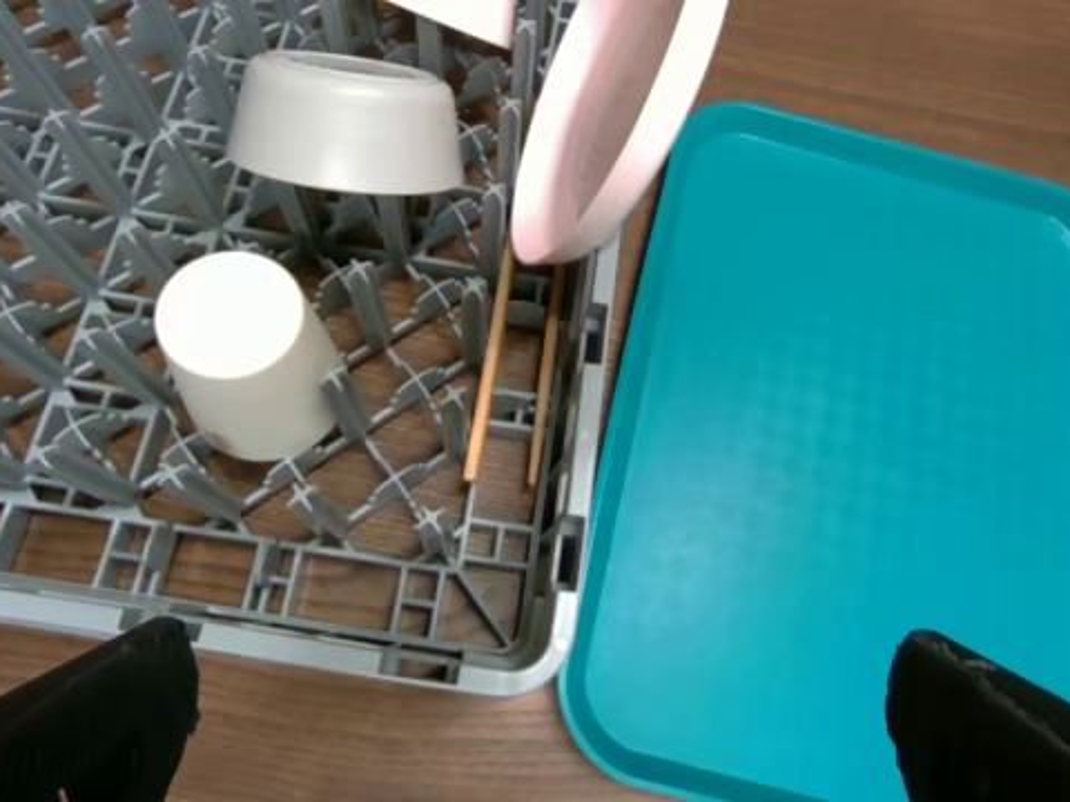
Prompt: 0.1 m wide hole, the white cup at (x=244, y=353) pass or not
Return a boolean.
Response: true

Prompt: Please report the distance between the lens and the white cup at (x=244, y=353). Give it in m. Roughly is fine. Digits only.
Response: 0.28

